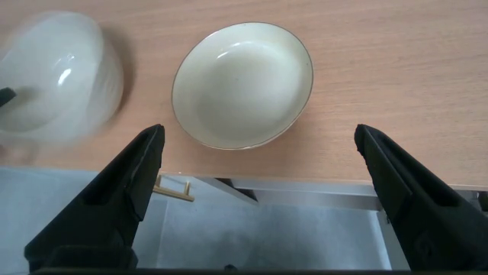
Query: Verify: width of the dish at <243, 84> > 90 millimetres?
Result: Yep.
